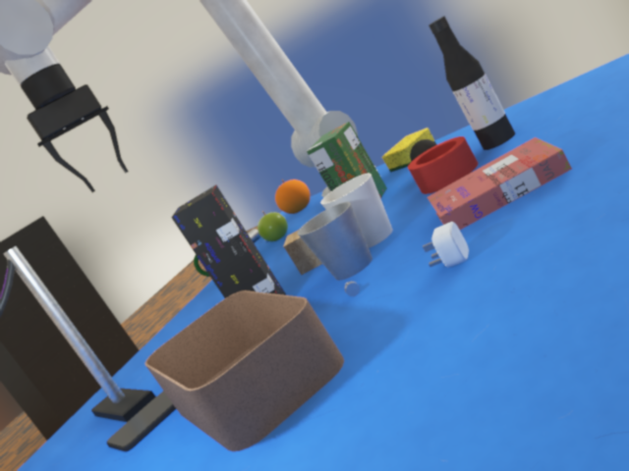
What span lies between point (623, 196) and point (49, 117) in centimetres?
85.9

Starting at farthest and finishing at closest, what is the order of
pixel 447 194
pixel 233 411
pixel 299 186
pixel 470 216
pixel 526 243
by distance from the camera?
pixel 299 186
pixel 447 194
pixel 470 216
pixel 526 243
pixel 233 411

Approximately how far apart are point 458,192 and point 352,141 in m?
0.362

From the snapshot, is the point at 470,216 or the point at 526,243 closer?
the point at 526,243

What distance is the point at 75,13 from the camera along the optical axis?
1.158 m

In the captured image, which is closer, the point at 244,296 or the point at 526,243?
the point at 526,243

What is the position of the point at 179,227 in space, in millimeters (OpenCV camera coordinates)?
(-188, -12, 964)

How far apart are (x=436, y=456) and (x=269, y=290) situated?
20.32 inches

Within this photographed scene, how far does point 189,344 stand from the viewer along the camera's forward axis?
895 millimetres

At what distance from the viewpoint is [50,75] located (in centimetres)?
109.9

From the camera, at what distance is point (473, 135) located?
1332 mm

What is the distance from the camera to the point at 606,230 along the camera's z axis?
68.1 centimetres

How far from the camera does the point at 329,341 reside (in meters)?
0.728

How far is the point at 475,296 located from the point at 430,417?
0.186m

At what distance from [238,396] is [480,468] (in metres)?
0.274

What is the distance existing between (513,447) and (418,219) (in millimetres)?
602

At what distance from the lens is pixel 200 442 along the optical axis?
2.475 feet

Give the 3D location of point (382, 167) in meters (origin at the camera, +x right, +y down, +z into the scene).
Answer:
(0.151, -0.151, 1.529)

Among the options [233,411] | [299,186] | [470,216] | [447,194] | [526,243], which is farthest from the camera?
[299,186]

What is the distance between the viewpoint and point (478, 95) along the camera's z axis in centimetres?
114.5

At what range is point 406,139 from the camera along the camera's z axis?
1.450 meters

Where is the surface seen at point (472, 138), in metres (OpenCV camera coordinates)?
(0.299, -0.184, 1.316)
